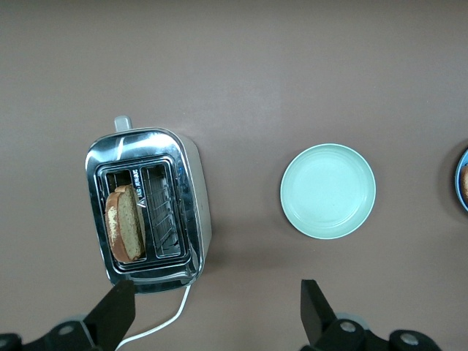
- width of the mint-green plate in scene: 0.198 m
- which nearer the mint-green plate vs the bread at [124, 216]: the bread
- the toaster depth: 0.410 m
